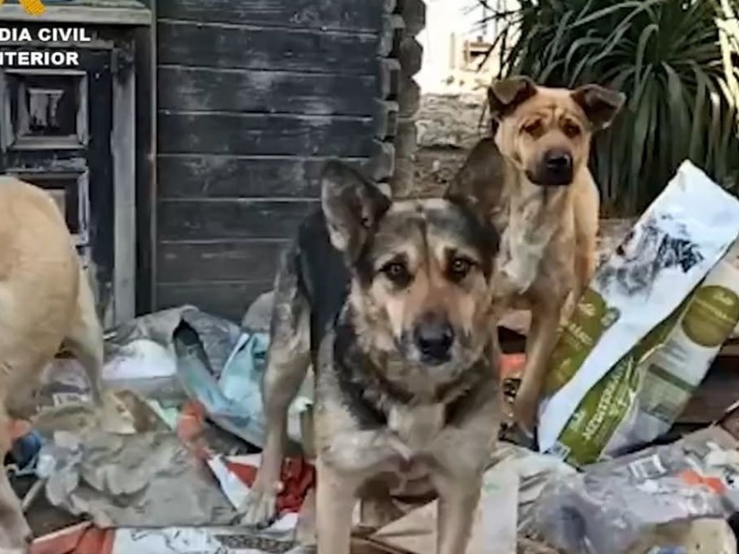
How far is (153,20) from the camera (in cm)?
496

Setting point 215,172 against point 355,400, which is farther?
point 215,172

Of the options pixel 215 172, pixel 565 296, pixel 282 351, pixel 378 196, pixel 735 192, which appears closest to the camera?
pixel 378 196

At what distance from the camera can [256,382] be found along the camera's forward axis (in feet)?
14.3

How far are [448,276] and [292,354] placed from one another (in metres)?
0.91

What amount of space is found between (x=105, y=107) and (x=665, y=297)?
213 centimetres

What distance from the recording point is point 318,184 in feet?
17.5

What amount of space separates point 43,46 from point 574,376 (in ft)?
7.14

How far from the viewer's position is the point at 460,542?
9.98ft

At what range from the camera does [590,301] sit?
14.0 ft

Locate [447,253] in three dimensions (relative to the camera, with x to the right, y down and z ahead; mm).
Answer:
(162, -50, 2842)

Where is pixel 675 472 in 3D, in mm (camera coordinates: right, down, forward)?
(879, 562, 3899)

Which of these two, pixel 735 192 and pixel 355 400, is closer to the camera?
pixel 355 400

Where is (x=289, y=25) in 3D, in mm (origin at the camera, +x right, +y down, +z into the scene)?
(-309, -971, 5231)

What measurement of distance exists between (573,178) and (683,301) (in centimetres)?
61

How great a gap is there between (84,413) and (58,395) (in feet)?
0.96

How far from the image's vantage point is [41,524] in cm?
365

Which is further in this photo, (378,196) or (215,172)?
(215,172)

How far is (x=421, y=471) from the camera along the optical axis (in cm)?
306

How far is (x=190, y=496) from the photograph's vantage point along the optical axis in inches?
146

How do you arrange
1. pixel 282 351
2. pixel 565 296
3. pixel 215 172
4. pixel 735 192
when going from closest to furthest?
pixel 282 351, pixel 565 296, pixel 215 172, pixel 735 192

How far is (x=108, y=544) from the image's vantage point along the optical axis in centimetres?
348

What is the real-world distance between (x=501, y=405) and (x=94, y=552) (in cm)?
114
